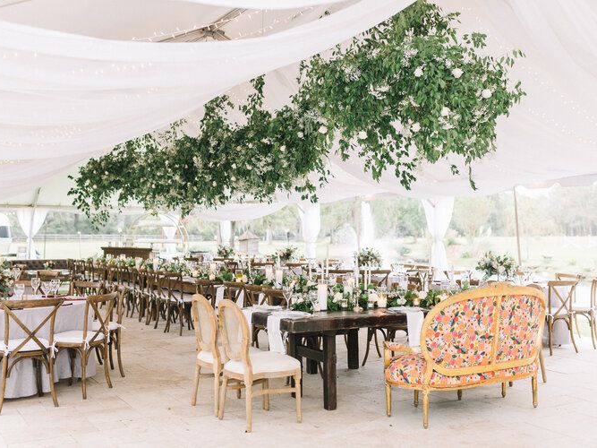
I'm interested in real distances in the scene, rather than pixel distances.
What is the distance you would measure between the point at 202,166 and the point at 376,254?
4.87 meters

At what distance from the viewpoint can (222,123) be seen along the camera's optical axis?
8198mm

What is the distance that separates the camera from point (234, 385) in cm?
495

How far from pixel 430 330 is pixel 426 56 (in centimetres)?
203

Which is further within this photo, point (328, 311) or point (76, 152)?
point (328, 311)

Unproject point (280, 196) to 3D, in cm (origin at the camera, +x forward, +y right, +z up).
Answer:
(1281, -37, 57)

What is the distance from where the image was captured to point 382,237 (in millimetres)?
16355

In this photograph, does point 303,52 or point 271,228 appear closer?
point 303,52

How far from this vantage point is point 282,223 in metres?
20.3

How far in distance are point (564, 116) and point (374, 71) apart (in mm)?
2426

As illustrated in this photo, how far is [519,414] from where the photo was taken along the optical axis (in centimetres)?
506

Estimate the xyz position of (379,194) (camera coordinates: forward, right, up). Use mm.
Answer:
(13009, 1727, 617)

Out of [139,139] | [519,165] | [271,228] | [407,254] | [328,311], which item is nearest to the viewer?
[328,311]

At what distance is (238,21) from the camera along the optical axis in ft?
21.4

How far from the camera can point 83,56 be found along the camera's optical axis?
3106 mm

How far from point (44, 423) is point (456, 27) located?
15.7 feet

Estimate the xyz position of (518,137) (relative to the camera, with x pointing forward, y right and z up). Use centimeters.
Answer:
(678, 243, 95)

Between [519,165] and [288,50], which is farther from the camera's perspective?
[519,165]

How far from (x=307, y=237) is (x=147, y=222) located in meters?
7.42

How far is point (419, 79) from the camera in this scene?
4509 mm

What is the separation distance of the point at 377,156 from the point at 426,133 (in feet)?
1.72

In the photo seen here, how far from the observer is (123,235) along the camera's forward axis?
2088 centimetres

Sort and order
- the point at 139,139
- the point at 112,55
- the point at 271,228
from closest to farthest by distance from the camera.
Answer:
the point at 112,55
the point at 139,139
the point at 271,228
